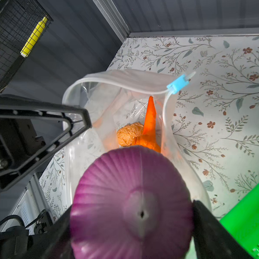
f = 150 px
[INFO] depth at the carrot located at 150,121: 363 mm.
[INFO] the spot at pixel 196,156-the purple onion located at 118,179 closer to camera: The purple onion located at 118,179.
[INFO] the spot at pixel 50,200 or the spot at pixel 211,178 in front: The spot at pixel 211,178.
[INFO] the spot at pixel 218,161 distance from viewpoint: 286 mm.
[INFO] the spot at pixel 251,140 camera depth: 266 mm.
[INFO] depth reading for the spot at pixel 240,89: 308 mm.
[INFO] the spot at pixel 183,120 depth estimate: 361 mm.
